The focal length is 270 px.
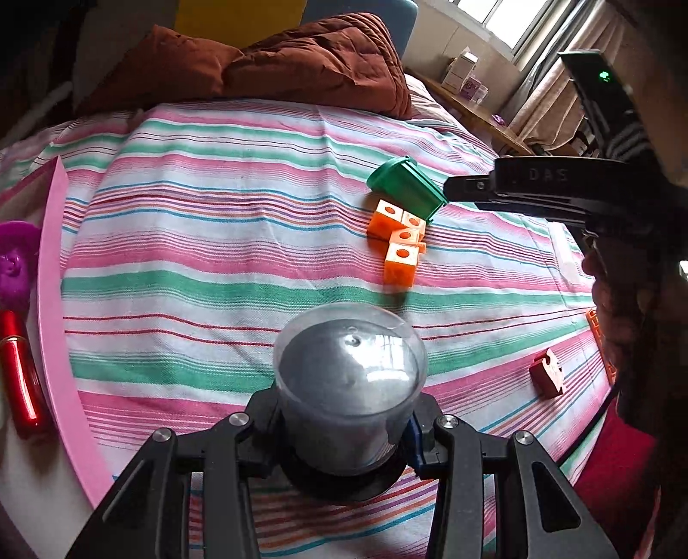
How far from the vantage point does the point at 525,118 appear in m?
0.95

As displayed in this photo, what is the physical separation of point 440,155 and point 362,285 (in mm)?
290

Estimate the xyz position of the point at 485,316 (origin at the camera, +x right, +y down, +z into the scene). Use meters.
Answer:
(0.116, 0.013, 0.191)

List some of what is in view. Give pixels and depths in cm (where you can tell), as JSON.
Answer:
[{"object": "red cylinder", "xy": [19, 370]}, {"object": "purple toy", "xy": [14, 262]}, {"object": "striped bedsheet", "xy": [215, 240], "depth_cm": 13.8}, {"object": "green flanged peg", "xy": [406, 187], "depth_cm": 20.0}, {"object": "clear plastic jar", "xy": [351, 370]}, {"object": "pink tray", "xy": [56, 301]}]

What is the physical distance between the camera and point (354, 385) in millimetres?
68

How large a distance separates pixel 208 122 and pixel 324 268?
201 mm

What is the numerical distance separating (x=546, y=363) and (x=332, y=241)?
21.0 centimetres

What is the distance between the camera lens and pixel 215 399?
0.329 feet

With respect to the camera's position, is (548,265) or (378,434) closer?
(378,434)

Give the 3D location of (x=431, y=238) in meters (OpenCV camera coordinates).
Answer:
(0.077, -0.054, 0.215)

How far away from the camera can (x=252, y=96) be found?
0.773 feet

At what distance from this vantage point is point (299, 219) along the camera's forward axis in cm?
16.9

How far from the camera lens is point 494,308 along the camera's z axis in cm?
20.0

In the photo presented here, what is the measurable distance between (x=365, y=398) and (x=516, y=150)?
1213mm

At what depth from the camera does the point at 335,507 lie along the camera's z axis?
92mm

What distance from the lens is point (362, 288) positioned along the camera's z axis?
0.16m

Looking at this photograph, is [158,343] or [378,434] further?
[158,343]

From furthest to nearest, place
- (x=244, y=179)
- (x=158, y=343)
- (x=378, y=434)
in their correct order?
(x=244, y=179)
(x=158, y=343)
(x=378, y=434)
